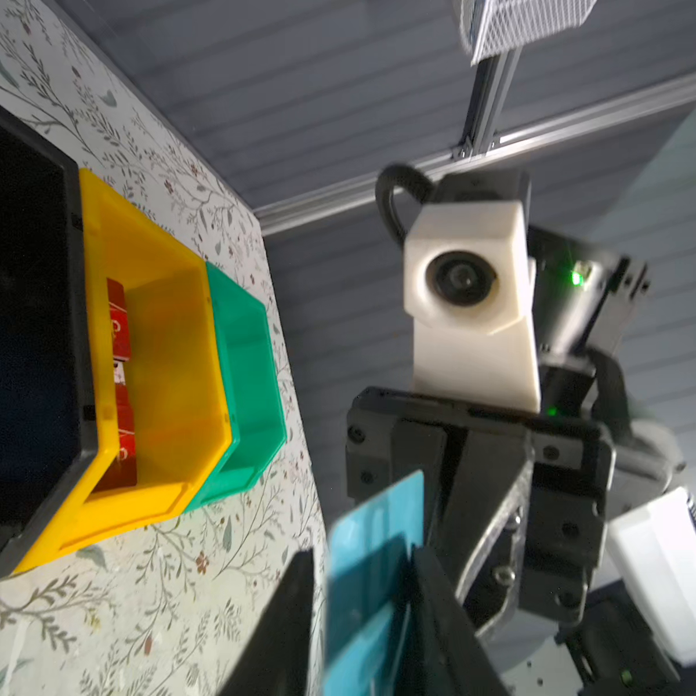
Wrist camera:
**Question:** Robot, how far are your fingertips from the yellow bin at pixel column 175, row 383, in centimetres? Tell me briefly.
**Answer:** The gap is 23.8 centimeters.

**Question:** What's the spacing between the jaw tips and the green bin at pixel column 245, row 346, in centimetres? Tell me briefly.
**Answer:** Looks like 33.9 centimeters.

